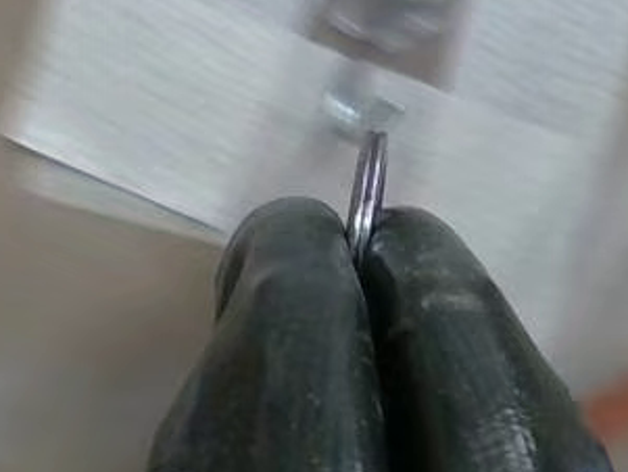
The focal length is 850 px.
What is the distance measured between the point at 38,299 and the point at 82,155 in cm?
2.1

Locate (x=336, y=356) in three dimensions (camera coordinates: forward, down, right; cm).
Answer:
(6.4, 0.9, 0.2)

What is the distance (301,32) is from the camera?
4.66 inches

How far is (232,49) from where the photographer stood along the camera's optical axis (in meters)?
0.12

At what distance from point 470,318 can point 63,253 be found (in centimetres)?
6.7

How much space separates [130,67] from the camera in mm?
112

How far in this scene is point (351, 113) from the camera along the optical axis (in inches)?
4.91

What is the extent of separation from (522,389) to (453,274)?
0.01 m

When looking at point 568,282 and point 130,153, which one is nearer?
point 130,153

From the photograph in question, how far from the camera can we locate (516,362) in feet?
0.22

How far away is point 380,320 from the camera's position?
0.248ft

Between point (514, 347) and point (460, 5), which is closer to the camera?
point (514, 347)

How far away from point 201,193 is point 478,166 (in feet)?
0.15

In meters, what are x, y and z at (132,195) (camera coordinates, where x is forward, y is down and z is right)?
(0.117, -0.006, -0.026)

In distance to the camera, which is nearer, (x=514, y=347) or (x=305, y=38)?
(x=514, y=347)

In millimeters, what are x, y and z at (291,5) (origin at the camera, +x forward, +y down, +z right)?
(117, -32, -3)

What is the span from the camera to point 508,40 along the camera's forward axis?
131mm

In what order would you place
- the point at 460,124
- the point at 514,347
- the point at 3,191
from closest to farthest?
the point at 514,347 < the point at 3,191 < the point at 460,124

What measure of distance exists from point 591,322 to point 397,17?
6.9 centimetres

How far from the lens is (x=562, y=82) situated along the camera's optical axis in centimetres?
13.8

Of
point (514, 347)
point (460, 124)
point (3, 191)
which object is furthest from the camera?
point (460, 124)

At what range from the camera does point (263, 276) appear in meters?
0.07
